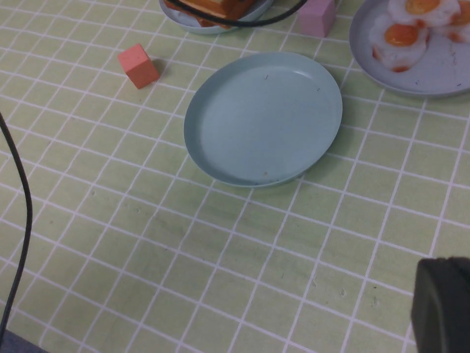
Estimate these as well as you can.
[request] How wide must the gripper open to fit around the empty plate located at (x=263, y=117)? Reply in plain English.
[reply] Probably around 0.187 meters.
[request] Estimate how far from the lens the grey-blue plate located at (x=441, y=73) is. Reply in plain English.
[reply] The depth is 0.495 meters.
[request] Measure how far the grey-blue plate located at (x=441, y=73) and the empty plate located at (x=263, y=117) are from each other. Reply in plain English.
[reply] That's roughly 0.206 meters.
